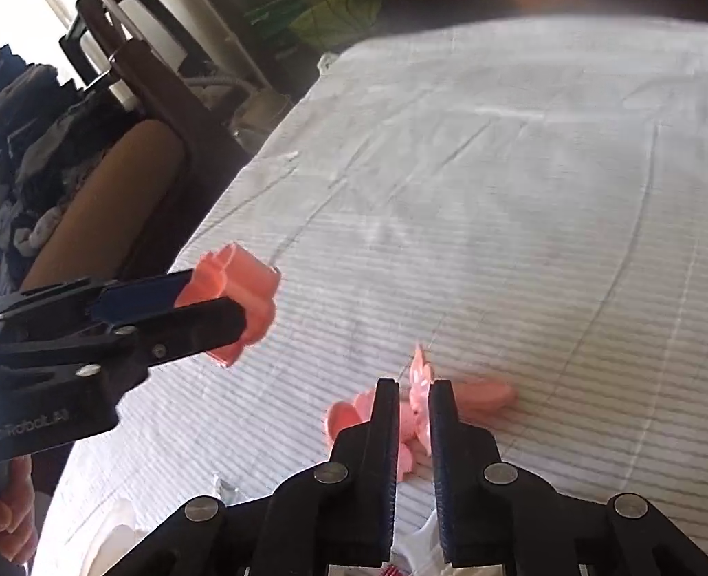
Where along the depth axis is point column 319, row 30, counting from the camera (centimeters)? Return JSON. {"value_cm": 107.8}
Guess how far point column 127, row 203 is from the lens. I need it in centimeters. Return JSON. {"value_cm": 72.4}
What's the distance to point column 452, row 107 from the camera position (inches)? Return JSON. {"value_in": 10.9}
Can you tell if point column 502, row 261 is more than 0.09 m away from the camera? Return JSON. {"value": true}
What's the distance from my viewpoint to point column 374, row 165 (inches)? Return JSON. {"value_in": 11.3}
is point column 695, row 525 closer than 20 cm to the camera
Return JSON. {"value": true}
